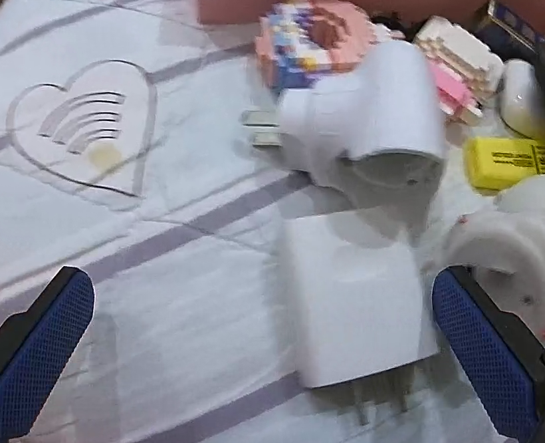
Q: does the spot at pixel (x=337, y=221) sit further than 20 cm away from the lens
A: no
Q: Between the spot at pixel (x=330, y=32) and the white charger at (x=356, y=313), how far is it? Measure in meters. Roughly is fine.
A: 0.12 m
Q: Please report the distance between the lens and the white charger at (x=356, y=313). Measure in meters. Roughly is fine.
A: 0.11 m
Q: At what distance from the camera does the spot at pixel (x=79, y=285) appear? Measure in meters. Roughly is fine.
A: 0.10 m
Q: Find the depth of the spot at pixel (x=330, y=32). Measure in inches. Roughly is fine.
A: 6 in
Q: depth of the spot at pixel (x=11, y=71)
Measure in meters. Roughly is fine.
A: 0.15 m
